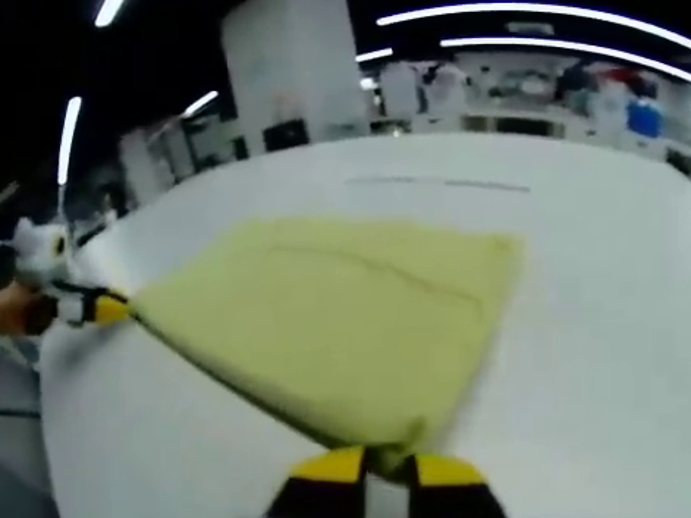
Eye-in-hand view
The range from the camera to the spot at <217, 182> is 102 cm.
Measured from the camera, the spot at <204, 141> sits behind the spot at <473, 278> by 499 cm.
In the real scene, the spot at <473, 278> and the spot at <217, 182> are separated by 103 cm, point to point.
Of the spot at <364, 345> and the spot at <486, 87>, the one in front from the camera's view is the spot at <364, 345>.
